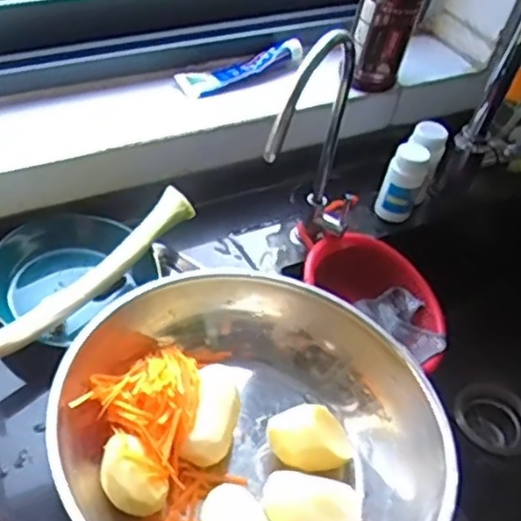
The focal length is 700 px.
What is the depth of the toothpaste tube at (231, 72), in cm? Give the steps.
Endpoints: (177, 88), (303, 49)
Actual span ~ 15.9 cm
Span in the image = sqrt((303 - 177)**2 + (88 - 49)**2) = 132 px
Distance from the camera = focal length * actual span / span in the image = 700 * 15.9 / 132 = 84.3 cm
